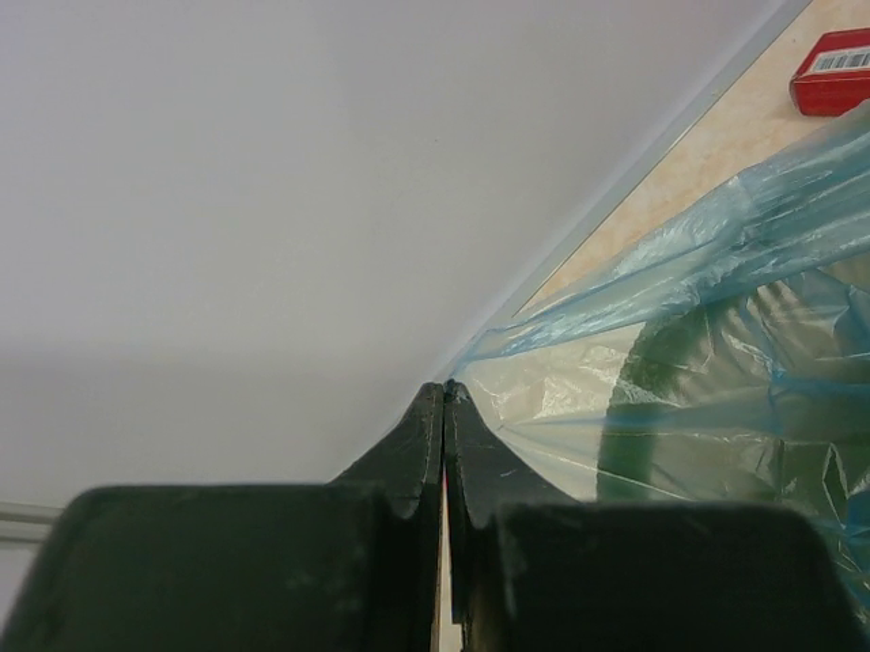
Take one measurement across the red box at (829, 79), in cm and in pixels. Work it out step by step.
Actual span ~ 6.2 cm
Edge pixels: (829, 33), (829, 114)
Span in pixels = 114 - 33 = 81 px
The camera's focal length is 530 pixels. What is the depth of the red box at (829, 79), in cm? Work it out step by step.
Depth = focal length * actual span / span in pixels = 530 * 6.2 / 81 = 40.6 cm
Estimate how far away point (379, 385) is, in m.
0.631
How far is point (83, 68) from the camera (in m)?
0.351
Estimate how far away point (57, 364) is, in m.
0.466
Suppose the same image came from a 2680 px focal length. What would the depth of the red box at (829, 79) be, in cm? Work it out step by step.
Depth = focal length * actual span / span in pixels = 2680 * 6.2 / 81 = 205.1 cm
